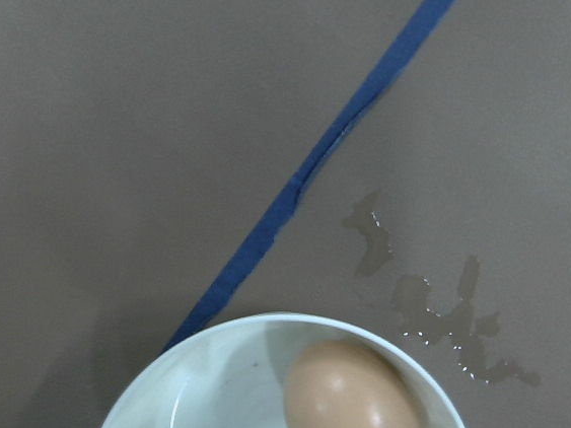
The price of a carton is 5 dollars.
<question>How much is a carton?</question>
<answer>A carton costs 5 dollars.</answer>
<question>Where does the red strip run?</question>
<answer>The strip is blue, not red, and it runs diagonally across the grey surface.</answer>
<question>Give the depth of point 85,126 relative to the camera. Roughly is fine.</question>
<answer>19 centimetres</answer>
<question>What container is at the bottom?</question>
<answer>A white bowl</answer>
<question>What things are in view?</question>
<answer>Bowl, egg, blue strip, wet patches, grey surface</answer>
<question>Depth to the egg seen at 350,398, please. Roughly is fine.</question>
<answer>17 centimetres</answer>
